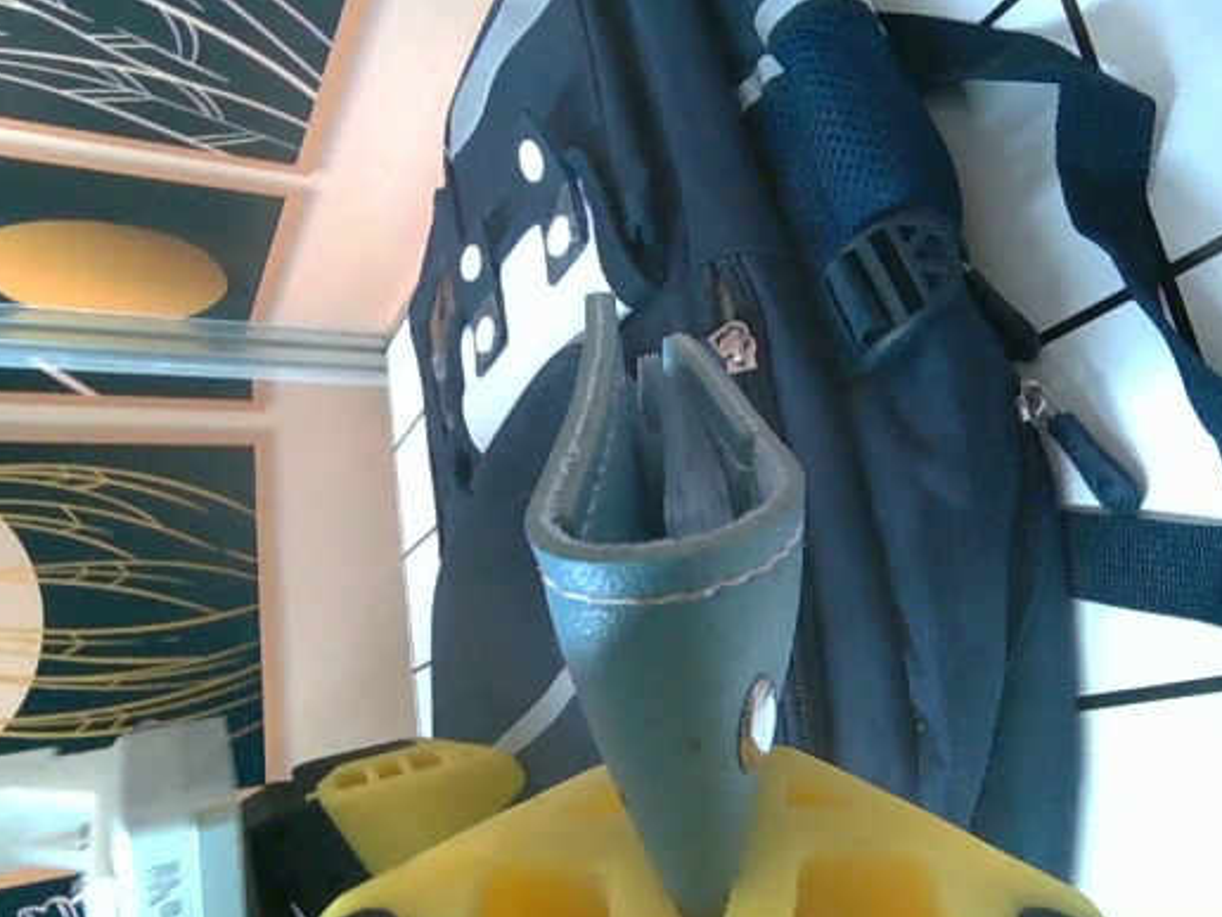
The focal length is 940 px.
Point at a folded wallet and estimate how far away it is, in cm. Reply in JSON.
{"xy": [671, 595], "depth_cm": 5.8}
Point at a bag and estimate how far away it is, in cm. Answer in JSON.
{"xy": [635, 193], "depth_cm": 28.3}
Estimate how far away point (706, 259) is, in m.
0.268
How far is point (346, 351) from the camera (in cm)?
92.5
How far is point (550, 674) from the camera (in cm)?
30.1
